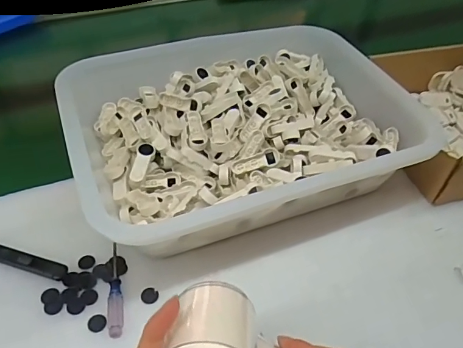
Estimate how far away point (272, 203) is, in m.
0.442
